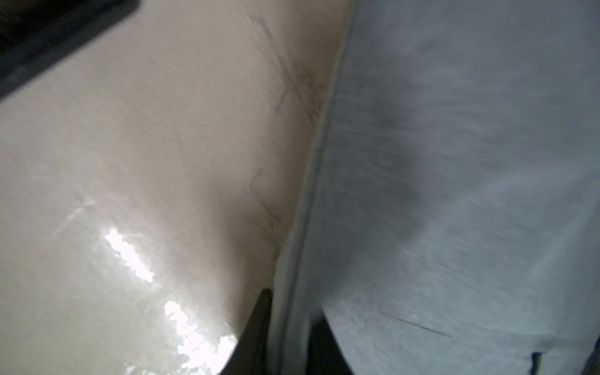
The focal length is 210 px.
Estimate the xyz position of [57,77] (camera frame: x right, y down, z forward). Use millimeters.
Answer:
(-111, -47, 98)

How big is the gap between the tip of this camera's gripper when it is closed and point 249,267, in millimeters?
46

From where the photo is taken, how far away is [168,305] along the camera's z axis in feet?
0.387

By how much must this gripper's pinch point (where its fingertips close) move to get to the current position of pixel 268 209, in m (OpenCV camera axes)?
(-0.016, -0.035, 0.039)

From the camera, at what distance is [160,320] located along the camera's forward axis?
0.117 metres

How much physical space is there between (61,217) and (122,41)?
0.087 meters

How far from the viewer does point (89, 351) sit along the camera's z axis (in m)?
0.107

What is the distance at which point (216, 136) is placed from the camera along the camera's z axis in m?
0.122

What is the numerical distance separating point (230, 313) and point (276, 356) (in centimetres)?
7.8

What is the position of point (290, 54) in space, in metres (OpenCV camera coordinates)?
(-0.002, -0.077, 0.134)

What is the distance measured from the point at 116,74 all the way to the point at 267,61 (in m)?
0.079

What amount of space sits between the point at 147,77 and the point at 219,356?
0.155m

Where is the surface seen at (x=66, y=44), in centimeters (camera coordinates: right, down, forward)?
(-10.0, -5.7, 9.2)

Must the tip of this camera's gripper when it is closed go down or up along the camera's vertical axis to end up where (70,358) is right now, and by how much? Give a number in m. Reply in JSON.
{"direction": "down", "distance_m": 0.032}

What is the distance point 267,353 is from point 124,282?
0.094m

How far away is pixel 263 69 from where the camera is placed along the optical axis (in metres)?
0.129

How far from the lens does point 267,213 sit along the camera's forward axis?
13.4cm

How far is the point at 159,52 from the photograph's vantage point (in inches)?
4.38

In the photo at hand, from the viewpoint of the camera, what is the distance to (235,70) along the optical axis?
0.124 m

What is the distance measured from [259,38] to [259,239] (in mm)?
116

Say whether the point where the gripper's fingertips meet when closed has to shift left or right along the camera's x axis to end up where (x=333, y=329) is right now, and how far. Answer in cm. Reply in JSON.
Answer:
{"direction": "right", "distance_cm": 2.5}

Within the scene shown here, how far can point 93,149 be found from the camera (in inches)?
4.09
